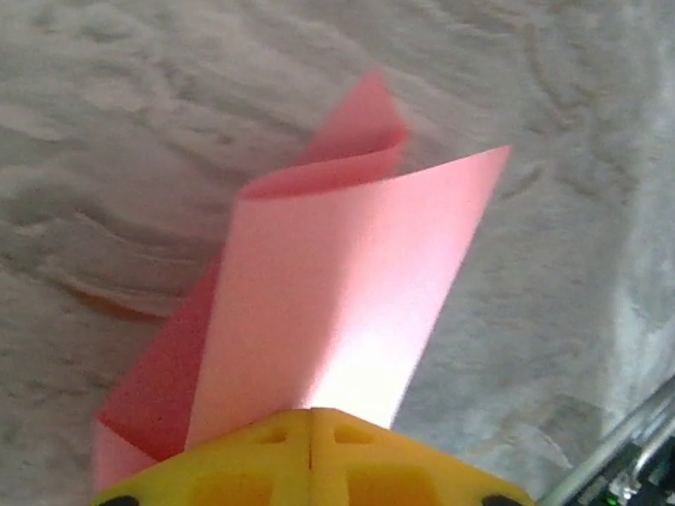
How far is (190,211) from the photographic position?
0.313 ft

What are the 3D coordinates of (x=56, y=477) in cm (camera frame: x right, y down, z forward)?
(-4.9, 3.9, 9.4)

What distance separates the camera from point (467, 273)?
6.94 inches

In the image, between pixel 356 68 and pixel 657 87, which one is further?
pixel 657 87

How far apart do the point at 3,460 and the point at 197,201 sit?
0.053 metres

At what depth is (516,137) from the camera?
0.168 m

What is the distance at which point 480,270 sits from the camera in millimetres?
182

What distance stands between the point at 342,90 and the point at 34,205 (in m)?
0.062

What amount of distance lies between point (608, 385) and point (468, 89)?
287 mm

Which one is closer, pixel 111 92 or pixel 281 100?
pixel 111 92

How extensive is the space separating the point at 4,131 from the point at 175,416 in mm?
56

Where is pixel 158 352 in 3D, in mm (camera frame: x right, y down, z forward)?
(-33, 18, 99)

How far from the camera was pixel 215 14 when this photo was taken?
0.281 feet

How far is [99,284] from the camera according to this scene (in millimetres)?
88

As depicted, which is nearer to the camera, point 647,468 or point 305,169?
point 305,169

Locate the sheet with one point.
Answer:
(335,290)

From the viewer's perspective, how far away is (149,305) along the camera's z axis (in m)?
0.096

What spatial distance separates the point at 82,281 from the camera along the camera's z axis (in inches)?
3.36
